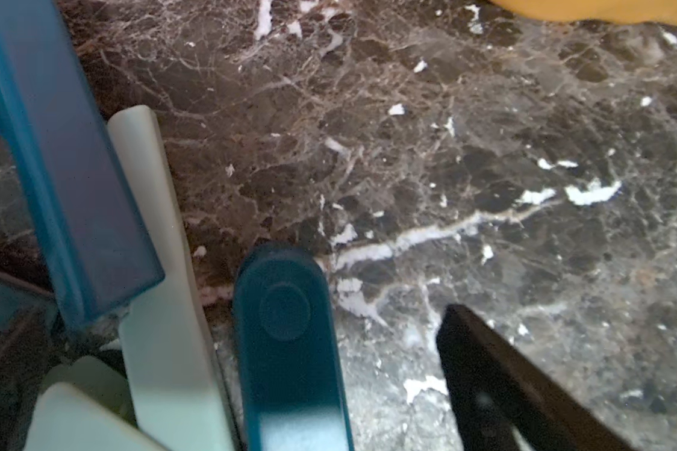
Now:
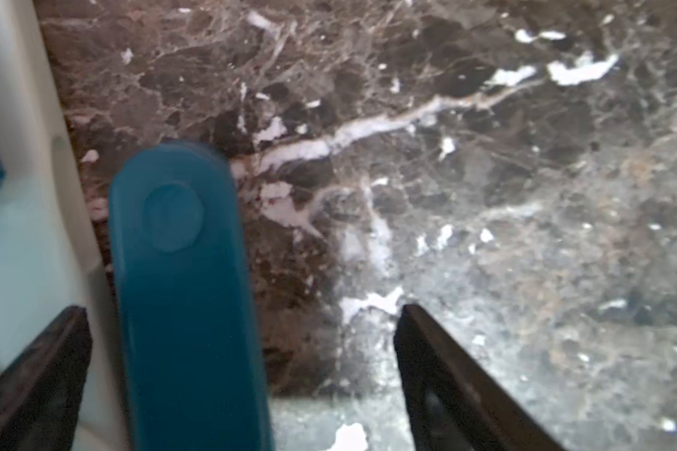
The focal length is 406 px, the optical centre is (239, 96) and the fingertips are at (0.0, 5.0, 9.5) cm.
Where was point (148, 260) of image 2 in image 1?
[266, 347]
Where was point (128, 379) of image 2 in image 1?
[248, 442]
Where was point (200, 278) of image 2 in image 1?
[307, 364]
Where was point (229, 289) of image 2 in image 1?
[330, 374]
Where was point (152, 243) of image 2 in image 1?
[270, 334]
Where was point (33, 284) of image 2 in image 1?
[173, 363]
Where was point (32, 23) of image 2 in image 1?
[161, 145]
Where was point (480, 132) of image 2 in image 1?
[513, 241]
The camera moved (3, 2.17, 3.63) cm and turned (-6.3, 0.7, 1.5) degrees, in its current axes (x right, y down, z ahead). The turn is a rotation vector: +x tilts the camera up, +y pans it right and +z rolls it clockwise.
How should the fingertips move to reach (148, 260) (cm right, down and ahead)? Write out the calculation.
In image 1: (266, 347)
Lens distortion: small
Corrected for the turn = (266, 347) rotated by (6.3, -0.7, -1.5) degrees = (265, 288)
Disparity in x = 265 - 148 = 117 px
Pixels from centre = 265 - 239 = 26 px
Depth = (focal length * move right - pixels from centre * move ahead) / disparity = (406 * 3 - 26 * 3.63) / 117 = (1218 - 94.38) / 117 = 1123.62 / 117 = 9.6 cm
Right of the camera ~ -2.2 cm
Down from the camera ~ 3.7 cm
Offset = (right, down, depth) - fingertips = (-2.2, 3.7, 9.6) - (0.0, 5.0, 9.5) = (-2.2, -1.3, 0.1) cm
Between the fingers? maybe
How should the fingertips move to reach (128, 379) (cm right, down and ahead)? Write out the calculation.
In image 1: (248, 442)
Lens distortion: small
Corrected for the turn = (248, 442) rotated by (6.3, -0.7, -1.5) degrees = (250, 371)
Disparity in x = 250 - 128 = 122 px
Pixels from centre = 250 - 239 = 11 px
Depth = (focal length * move right - pixels from centre * move ahead) / disparity = (406 * 3 - 11 * 3.63) / 122 = (1218 - 39.93) / 122 = 1178.07 / 122 = 9.7 cm
Right of the camera ~ -2.6 cm
Down from the camera ~ 6.3 cm
Offset = (right, down, depth) - fingertips = (-2.6, 6.3, 9.7) - (0.0, 5.0, 9.5) = (-2.6, 1.3, 0.2) cm
Between the fingers? maybe
